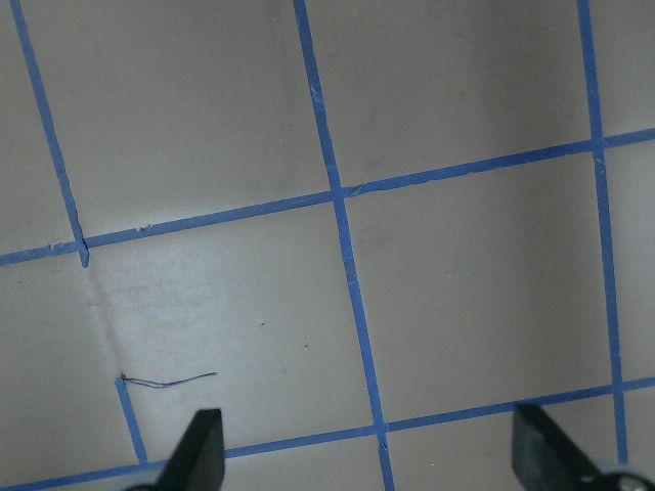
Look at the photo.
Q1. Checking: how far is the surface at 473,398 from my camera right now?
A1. around 0.474 m

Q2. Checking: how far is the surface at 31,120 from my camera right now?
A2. around 0.425 m

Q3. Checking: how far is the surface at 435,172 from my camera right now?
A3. around 0.433 m

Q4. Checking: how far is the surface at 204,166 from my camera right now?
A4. around 0.433 m

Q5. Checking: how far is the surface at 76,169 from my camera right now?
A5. around 0.433 m

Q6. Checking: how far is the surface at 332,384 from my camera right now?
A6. around 0.472 m

